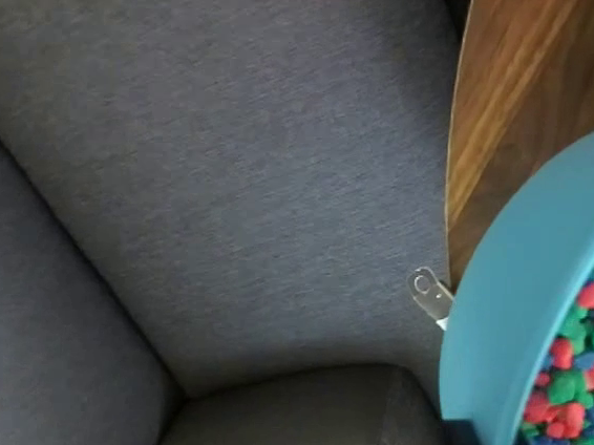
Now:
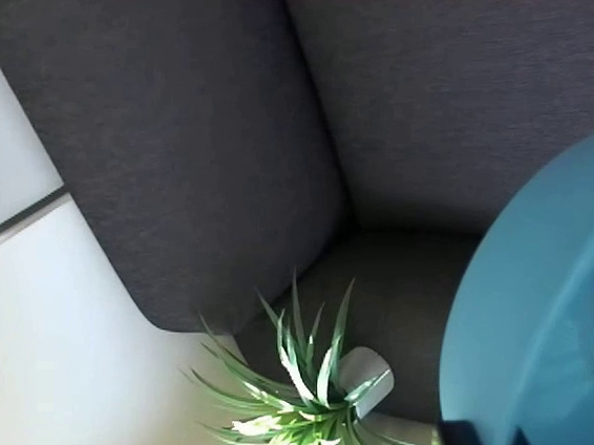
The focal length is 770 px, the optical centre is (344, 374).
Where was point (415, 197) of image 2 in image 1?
[236, 353]
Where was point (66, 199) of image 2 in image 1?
out of view
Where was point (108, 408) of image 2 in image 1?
out of view
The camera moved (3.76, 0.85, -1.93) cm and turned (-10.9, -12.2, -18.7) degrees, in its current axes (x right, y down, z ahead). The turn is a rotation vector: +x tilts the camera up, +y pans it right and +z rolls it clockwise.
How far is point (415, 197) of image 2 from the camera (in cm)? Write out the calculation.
Match in image 1: (236, 353)
Lens distortion: small
With the camera's turn undone = (236, 353) rotated by (10.9, 12.2, 18.7) degrees = (435, 199)
Disparity in x = 435 - 415 = 20 px
Pixels from centre = 435 - 344 = 91 px
Depth = (focal length · move right - pixels from centre · move ahead) / disparity = (770 · 3.76 - 91 · (-1.93)) / 20 = (2895.2 - (-175.63)) / 20 = 3070.83 / 20 = 153.5 cm
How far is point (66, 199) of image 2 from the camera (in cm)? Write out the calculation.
Match in image 1: out of view, so can't triangulate
Depth by eye ≈ 130.7 cm
